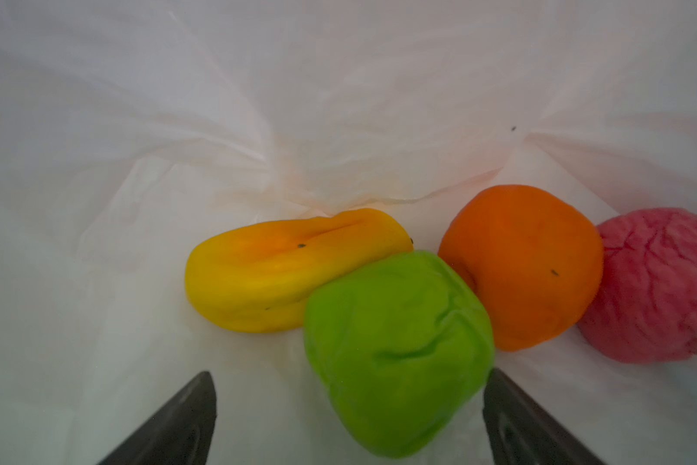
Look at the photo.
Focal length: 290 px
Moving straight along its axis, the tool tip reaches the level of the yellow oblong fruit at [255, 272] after 0.06 meters.
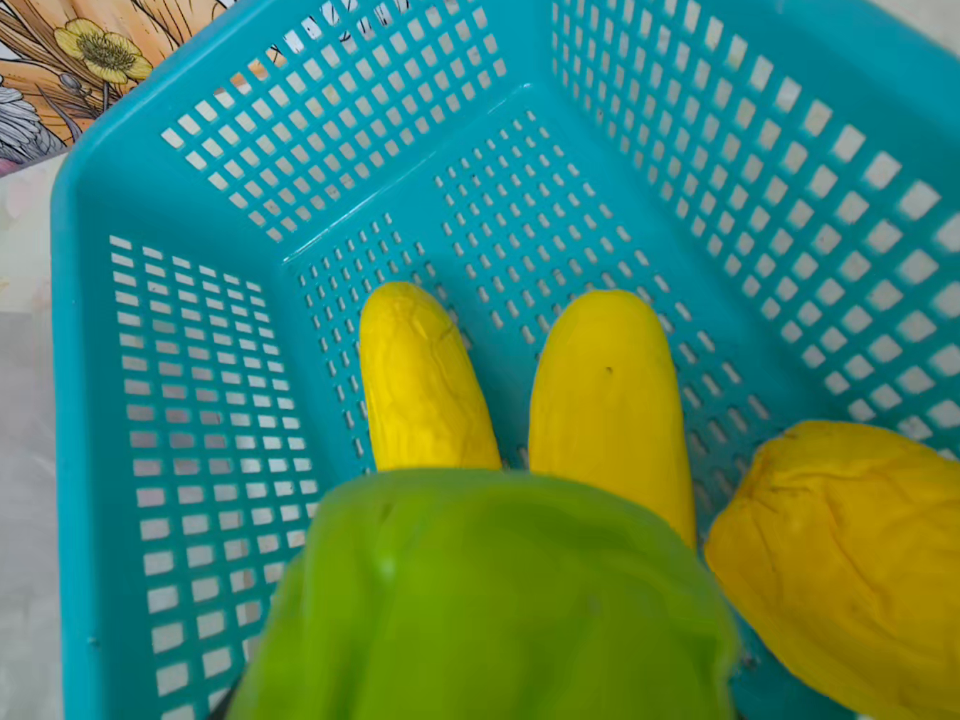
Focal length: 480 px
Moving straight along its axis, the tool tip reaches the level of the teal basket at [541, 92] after 0.23 meters.
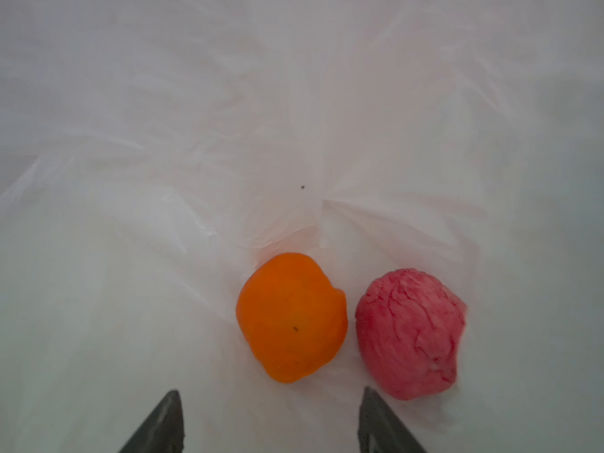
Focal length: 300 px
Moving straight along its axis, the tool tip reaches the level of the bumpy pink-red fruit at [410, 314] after 0.07 meters.
